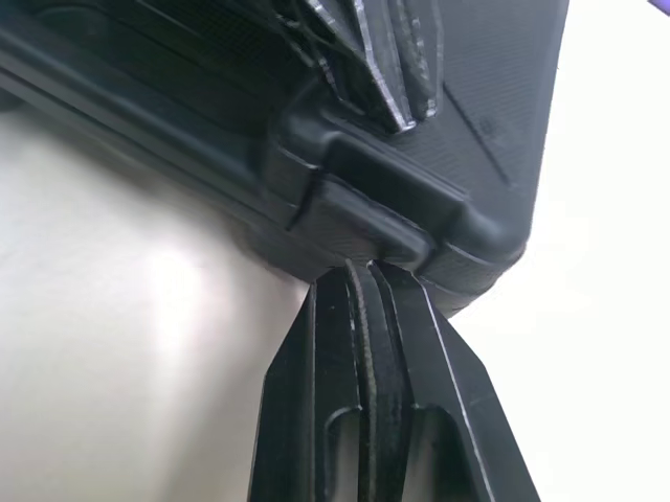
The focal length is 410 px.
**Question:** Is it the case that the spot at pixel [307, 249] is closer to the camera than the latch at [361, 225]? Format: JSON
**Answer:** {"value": false}

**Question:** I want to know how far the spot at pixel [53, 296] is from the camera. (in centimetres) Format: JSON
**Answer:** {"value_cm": 10.3}

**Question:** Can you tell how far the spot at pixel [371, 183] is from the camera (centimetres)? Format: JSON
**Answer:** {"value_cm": 8.8}

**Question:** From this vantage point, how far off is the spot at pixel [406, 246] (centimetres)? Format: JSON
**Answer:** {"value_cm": 8.5}

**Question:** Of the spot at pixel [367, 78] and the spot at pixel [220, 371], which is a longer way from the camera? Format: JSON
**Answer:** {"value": "spot at pixel [220, 371]"}

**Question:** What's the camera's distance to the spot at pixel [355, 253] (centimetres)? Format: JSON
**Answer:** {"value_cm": 9.5}

